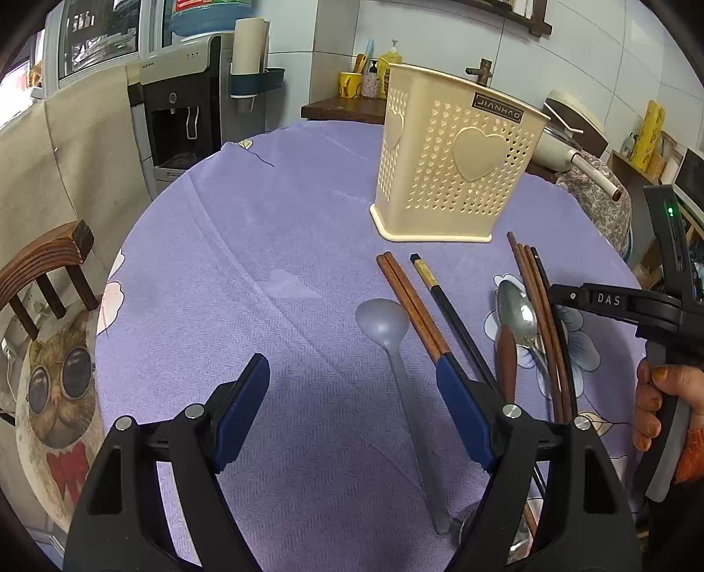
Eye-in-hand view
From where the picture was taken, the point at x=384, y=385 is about 15.3 cm away.
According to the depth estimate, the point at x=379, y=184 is 25.1 cm from the camera.
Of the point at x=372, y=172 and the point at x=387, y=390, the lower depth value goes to the point at x=387, y=390.
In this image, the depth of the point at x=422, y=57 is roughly 78.7 cm.
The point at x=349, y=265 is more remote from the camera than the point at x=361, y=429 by 8.5 cm.
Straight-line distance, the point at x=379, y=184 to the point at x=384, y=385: 18.6 cm.
